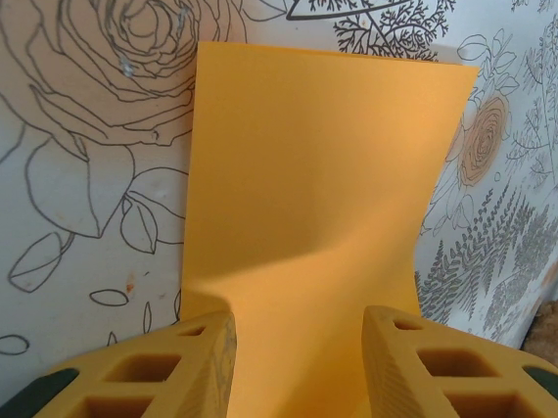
The depth of the flower-printed cloth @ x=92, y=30 is 5 cm.
The left/right gap between the gripper fingers and the flower-printed cloth measures 3 cm left.
The TCP, moving up or down in the tool frame to center on the orange-yellow paper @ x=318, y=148, needs to go 4 cm up.
